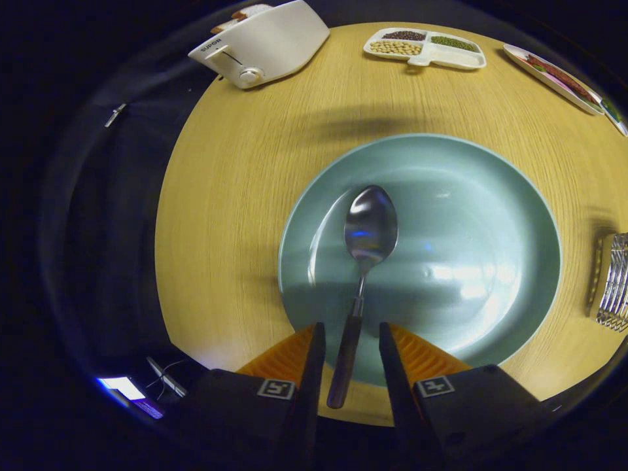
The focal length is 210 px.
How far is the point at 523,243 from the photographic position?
0.10 metres

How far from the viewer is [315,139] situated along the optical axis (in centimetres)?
19.3

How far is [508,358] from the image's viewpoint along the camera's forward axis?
0.08 metres

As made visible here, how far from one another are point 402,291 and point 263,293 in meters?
0.14

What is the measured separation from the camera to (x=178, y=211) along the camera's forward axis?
0.989ft

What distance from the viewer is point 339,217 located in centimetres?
16.7

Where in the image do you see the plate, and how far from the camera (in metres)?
(504,216), 0.110 metres

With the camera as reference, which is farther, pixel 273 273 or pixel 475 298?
pixel 273 273

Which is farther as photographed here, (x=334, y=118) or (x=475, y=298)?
(x=334, y=118)

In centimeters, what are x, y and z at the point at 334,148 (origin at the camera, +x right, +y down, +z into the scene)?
(1.6, -9.3, 18.3)

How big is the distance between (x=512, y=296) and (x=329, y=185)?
6.88 inches

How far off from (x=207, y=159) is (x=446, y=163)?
0.30 m

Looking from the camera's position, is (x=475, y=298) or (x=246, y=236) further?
(x=246, y=236)

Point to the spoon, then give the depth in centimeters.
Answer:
(363, 262), 15.2 centimeters

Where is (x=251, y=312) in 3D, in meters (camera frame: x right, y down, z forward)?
(-0.073, 0.096, 0.219)

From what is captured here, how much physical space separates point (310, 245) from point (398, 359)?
118 millimetres

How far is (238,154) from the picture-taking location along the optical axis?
0.792 feet

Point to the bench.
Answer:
(224, 216)

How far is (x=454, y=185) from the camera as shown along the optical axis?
5.16 inches

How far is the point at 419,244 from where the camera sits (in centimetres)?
14.3
